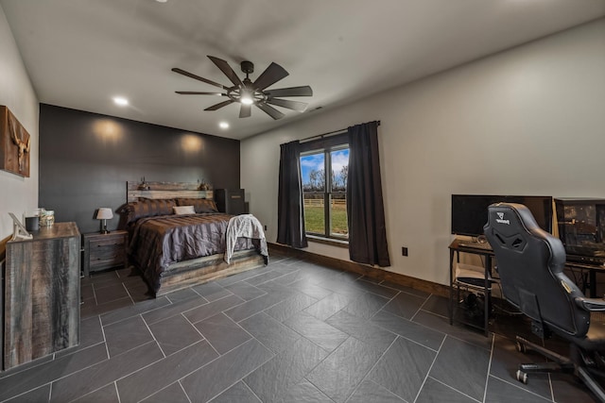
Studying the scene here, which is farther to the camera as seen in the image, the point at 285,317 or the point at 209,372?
the point at 285,317

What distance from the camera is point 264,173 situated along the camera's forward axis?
532 centimetres

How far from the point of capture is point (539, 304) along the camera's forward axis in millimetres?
1437

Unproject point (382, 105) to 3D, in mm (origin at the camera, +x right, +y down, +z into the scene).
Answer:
(1155, -1395, 3285)

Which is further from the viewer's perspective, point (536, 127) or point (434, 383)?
point (536, 127)

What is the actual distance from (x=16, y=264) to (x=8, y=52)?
71.1 inches

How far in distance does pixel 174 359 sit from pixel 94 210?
12.1 ft

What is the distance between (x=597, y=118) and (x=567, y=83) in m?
0.40

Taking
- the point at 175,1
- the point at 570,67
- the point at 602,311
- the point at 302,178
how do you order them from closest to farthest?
1. the point at 602,311
2. the point at 175,1
3. the point at 570,67
4. the point at 302,178

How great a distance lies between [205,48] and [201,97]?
1279 millimetres

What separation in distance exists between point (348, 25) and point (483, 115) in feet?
5.75

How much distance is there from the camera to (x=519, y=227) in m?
1.47

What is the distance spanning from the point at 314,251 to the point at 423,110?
2.83 m

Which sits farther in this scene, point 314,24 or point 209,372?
point 314,24

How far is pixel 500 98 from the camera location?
2377 millimetres

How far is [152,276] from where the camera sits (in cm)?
289

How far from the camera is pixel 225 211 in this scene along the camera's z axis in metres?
5.15

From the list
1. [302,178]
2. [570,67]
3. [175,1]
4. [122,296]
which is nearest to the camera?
[175,1]

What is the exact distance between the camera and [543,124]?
217 cm

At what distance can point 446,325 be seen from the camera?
2160 millimetres

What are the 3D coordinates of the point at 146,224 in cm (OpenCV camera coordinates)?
(-248, 36, 360)

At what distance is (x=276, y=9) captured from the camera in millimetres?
1807

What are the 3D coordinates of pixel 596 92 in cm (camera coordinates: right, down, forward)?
(253, -94, 195)
